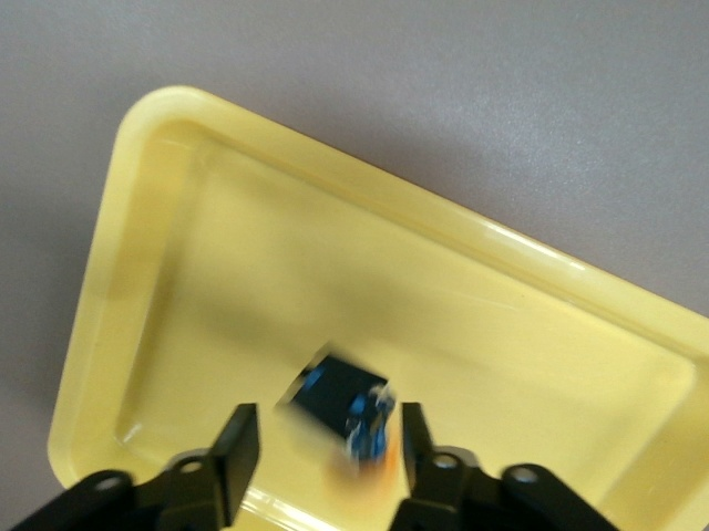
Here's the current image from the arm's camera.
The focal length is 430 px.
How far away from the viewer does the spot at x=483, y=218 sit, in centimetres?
roughly 19.5 cm
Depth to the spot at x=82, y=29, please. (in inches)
roughly 8.6 in
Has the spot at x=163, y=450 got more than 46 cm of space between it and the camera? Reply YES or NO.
NO
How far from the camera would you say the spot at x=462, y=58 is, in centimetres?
roughly 19.4 cm
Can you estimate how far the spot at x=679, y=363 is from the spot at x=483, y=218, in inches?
roughly 5.0 in
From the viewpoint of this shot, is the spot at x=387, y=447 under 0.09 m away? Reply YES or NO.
NO
